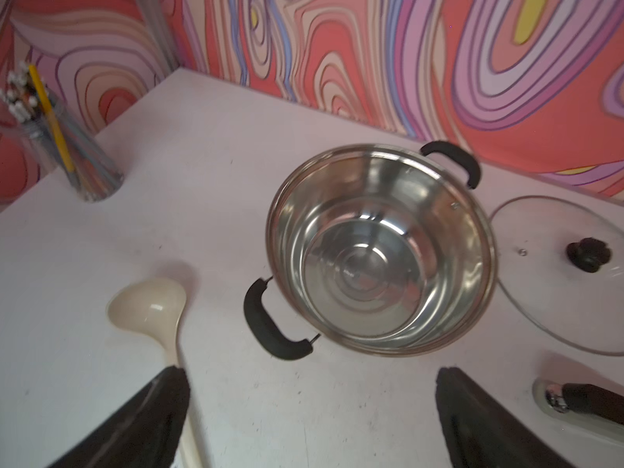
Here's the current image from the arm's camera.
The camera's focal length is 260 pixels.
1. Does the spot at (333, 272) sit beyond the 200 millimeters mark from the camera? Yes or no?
Yes
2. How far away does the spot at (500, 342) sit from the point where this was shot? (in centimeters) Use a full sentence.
From the lens, the spot at (500, 342) is about 35.1 centimeters away.
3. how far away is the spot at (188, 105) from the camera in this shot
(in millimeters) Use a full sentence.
The z-distance from the camera to the spot at (188, 105) is 607 millimeters.
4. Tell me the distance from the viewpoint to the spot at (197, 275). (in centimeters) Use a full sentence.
In this image, the depth of the spot at (197, 275) is roughly 40.3 centimeters.
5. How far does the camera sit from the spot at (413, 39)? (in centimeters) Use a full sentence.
The spot at (413, 39) is at a depth of 45.9 centimeters.
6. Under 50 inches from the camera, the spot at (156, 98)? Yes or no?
Yes
